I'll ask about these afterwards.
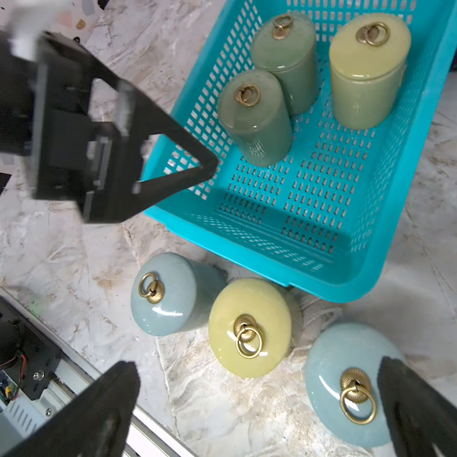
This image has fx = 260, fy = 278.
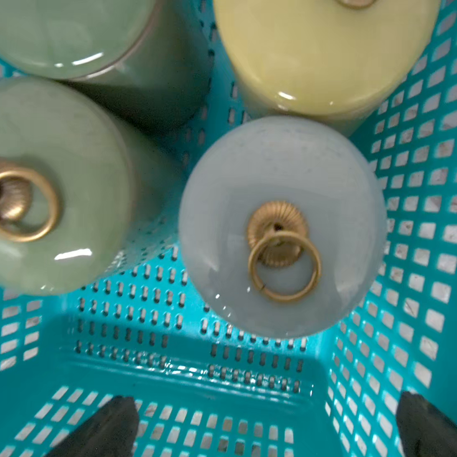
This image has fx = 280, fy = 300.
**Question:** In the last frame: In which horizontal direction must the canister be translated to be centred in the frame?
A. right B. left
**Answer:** A.

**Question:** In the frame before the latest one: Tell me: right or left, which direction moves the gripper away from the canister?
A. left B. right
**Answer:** A.

